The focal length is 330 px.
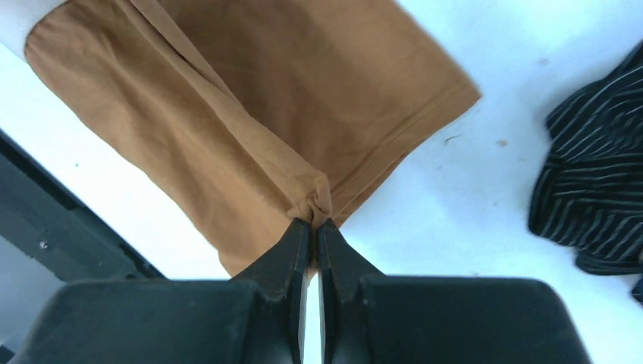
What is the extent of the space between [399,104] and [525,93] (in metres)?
0.064

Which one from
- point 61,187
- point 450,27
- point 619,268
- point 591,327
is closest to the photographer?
point 450,27

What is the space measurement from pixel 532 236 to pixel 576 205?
0.044m

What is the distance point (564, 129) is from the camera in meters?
0.147

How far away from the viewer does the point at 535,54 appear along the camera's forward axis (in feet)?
0.524

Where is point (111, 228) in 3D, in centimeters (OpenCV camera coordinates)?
(-21.6, 4.9, 33.9)

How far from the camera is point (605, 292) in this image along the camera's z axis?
22.4 centimetres

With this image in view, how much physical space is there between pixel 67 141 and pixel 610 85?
0.362 m

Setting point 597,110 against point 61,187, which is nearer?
point 597,110

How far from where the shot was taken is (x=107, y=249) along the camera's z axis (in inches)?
13.98

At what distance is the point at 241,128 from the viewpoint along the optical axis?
13.9 cm

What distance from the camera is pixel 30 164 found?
314 millimetres

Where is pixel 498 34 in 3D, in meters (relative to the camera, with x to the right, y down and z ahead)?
(0.088, -0.072, 0.159)

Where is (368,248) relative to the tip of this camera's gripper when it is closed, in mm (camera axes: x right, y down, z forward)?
(41, 34, 107)

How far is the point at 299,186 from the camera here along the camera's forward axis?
0.138 metres

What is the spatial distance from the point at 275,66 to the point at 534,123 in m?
0.147

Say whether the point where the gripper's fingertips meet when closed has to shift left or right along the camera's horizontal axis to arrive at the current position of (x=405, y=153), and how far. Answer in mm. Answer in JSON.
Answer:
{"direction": "right", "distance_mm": 55}

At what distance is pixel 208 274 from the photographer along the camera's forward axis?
0.328m

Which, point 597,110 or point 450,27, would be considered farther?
point 450,27

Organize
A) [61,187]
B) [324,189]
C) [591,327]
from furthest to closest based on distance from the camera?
[61,187] → [591,327] → [324,189]

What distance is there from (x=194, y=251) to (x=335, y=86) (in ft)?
0.707

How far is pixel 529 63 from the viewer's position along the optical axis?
0.163 meters

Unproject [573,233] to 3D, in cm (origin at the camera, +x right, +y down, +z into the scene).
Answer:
(14.1, 2.9, 18.0)

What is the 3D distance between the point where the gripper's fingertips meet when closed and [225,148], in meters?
0.062

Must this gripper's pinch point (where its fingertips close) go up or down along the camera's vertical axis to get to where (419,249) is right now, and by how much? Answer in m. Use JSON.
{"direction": "down", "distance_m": 0.032}

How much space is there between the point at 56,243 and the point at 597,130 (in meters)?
0.482

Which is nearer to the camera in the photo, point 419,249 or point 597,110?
point 597,110
